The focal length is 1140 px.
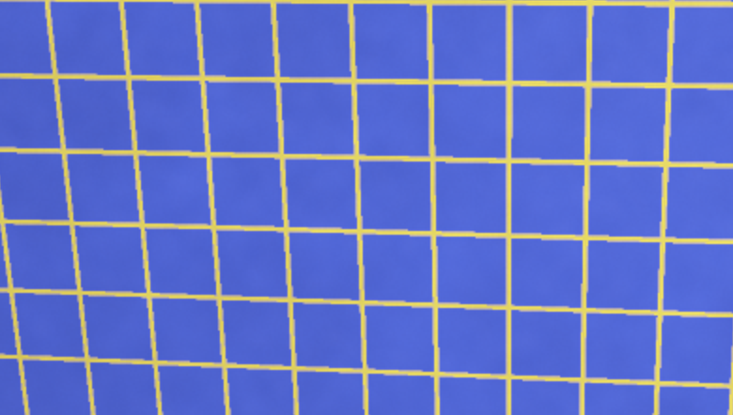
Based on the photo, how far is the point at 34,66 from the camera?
0.34 meters

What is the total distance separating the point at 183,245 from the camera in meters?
0.34

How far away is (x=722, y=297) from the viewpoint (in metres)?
0.31

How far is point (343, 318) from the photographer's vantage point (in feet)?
1.10

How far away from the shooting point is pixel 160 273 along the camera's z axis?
0.34 m

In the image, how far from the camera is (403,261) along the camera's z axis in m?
0.33
